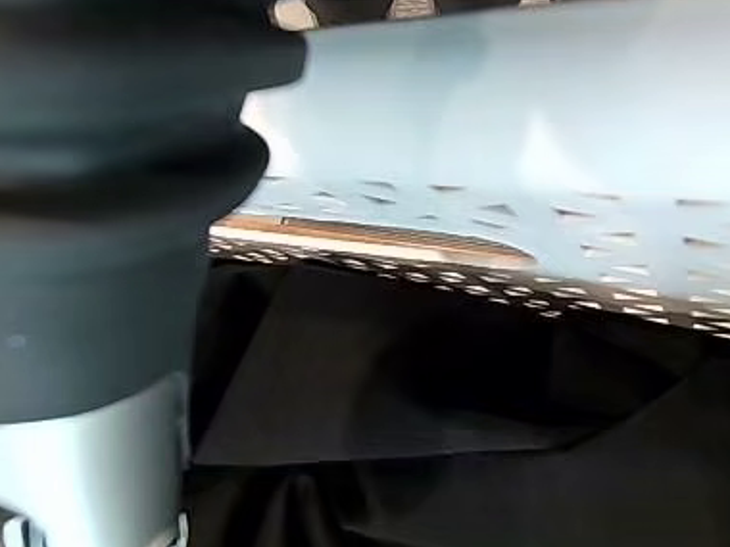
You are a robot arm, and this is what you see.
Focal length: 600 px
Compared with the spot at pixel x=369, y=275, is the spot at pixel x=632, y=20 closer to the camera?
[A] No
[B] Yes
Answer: [B] Yes
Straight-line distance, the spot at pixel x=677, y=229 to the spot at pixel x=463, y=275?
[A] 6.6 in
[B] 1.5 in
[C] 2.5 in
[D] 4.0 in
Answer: [C] 2.5 in
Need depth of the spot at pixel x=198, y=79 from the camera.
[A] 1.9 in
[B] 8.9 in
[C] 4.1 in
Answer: [A] 1.9 in
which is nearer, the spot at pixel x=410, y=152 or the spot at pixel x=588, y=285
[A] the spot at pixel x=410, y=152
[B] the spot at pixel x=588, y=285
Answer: [A] the spot at pixel x=410, y=152
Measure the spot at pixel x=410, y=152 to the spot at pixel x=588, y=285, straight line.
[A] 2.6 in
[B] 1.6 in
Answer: [A] 2.6 in
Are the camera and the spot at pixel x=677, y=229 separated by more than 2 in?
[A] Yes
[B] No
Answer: [A] Yes
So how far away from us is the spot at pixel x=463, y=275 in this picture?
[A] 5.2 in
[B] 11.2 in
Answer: [A] 5.2 in
